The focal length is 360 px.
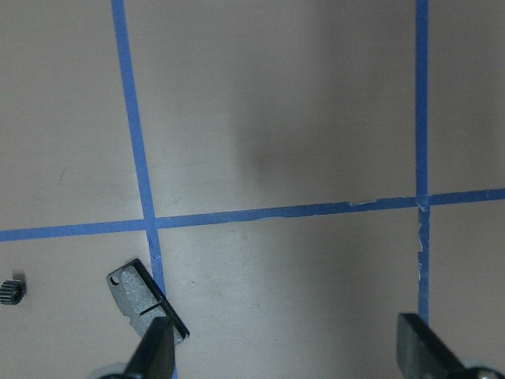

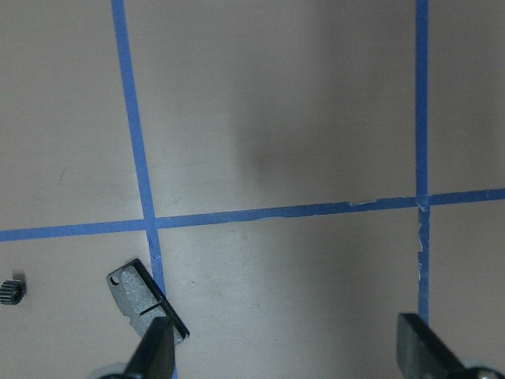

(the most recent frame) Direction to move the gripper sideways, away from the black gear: right.
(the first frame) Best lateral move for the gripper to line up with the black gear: left.
